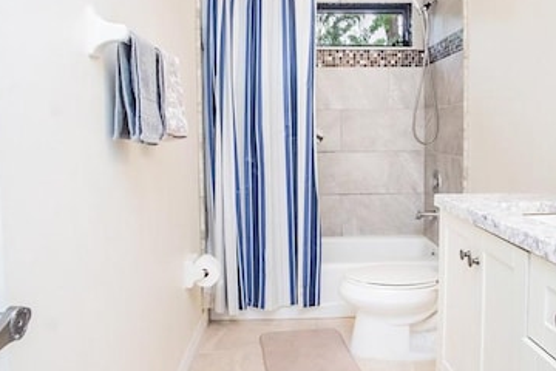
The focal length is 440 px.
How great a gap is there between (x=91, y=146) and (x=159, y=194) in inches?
26.2

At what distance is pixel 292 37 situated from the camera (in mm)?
2515

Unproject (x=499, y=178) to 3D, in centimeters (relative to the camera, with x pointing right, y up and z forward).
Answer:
(109, 4, 209)

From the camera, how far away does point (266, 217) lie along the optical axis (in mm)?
2659

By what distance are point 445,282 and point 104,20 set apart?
4.19 feet

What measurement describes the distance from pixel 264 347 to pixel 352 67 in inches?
78.3

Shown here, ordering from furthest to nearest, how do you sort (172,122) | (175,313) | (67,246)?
1. (175,313)
2. (172,122)
3. (67,246)

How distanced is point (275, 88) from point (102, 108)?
150 cm

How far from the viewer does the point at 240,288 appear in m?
2.72

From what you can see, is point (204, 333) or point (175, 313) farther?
point (204, 333)

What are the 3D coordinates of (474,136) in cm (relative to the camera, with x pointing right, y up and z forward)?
(109, 27, 235)

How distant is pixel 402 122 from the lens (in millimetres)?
3223

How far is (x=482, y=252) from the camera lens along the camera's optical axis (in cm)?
116

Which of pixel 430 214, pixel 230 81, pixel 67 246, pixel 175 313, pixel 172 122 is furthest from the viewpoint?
pixel 430 214

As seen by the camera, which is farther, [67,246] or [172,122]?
[172,122]

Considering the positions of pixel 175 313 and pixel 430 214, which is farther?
pixel 430 214

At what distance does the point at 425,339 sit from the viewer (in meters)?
2.31

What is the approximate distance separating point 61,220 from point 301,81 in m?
1.80

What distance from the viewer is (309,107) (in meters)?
2.57

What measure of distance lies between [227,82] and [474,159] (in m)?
1.46

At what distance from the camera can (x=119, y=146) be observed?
1.32m

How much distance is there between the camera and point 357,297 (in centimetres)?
226

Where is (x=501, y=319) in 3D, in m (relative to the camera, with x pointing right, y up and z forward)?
(0.55, -0.32, 1.07)
